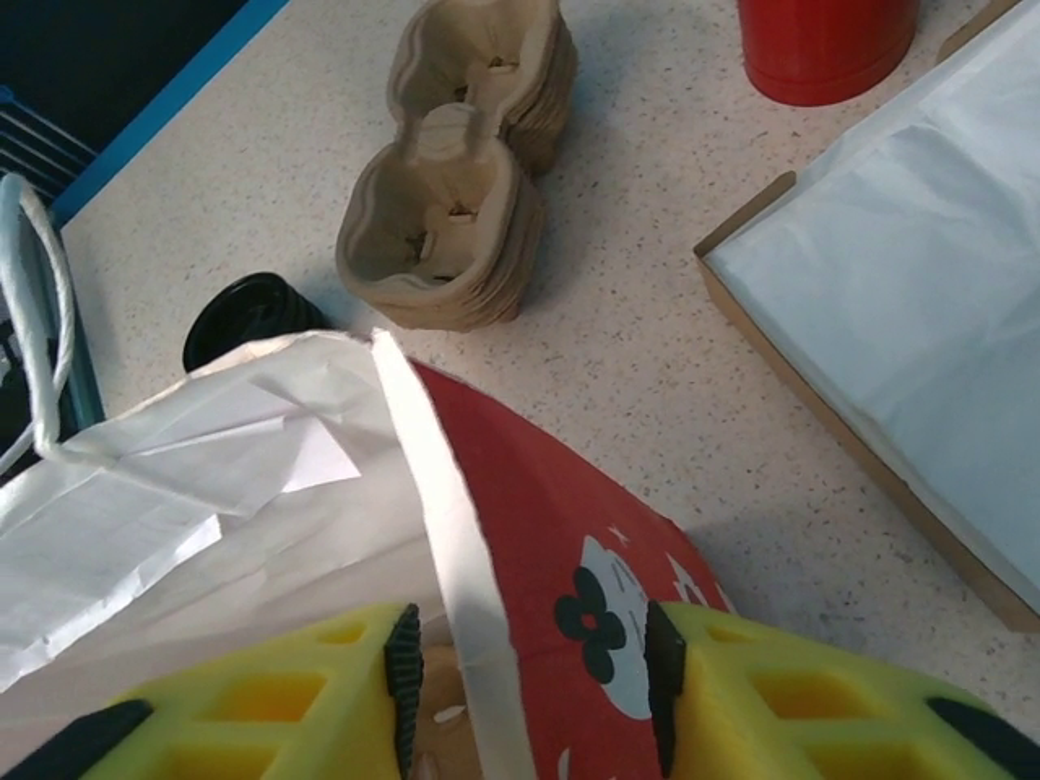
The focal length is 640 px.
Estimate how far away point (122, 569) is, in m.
0.163
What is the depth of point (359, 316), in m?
0.462
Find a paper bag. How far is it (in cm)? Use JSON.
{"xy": [472, 507], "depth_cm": 9.3}
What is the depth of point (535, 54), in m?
0.353
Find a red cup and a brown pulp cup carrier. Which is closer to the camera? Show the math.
Red cup: at (814, 52), depth ≈ 33.0 cm
Brown pulp cup carrier: at (446, 215), depth ≈ 39.7 cm
Comparison: 33.0 < 39.7
Closer: red cup
